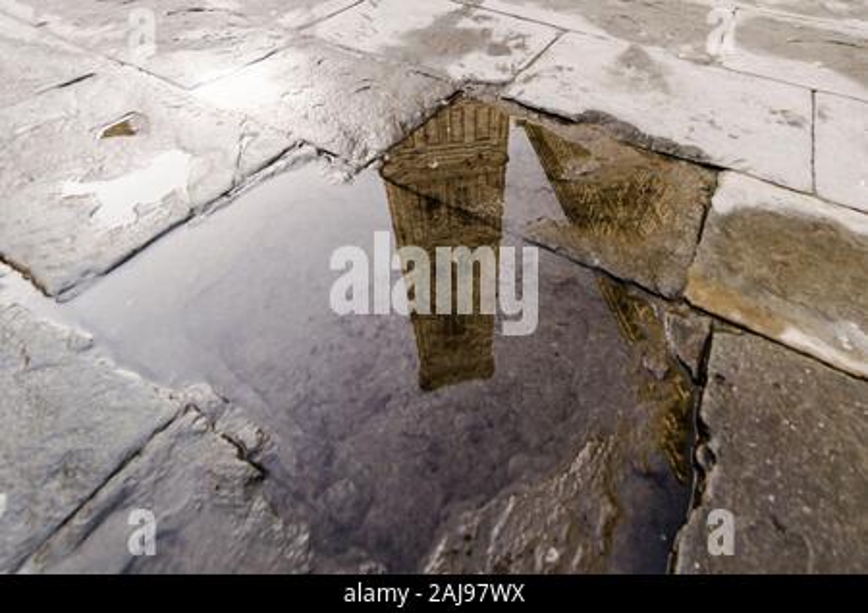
(1) In this picture, how far from the camera is the weathered stone slab at [678, 106]? In meters, please. Number only.
Solution: 1.29
